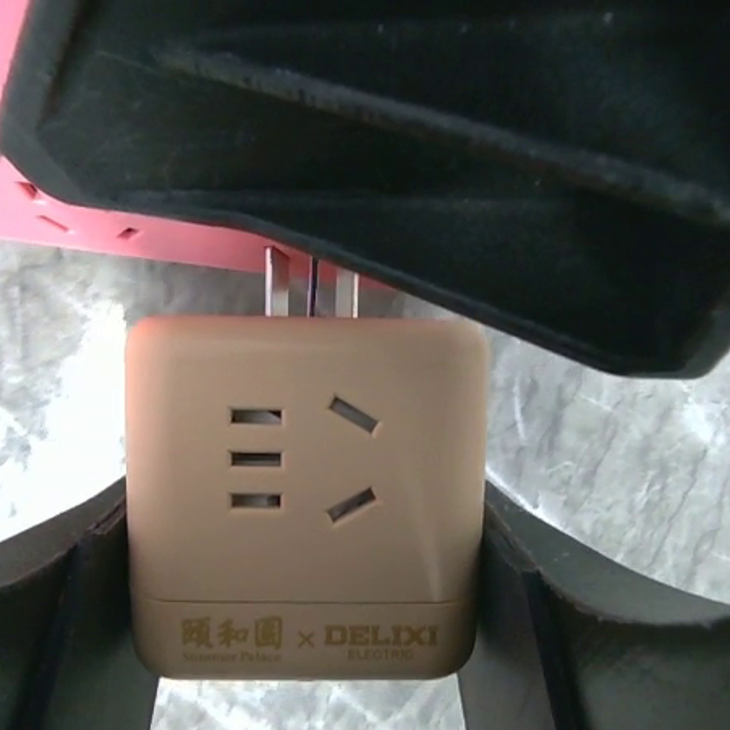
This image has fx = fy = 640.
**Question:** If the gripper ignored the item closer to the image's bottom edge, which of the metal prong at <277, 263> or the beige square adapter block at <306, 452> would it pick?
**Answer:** the metal prong

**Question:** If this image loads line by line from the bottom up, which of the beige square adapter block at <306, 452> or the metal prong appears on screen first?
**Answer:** the beige square adapter block

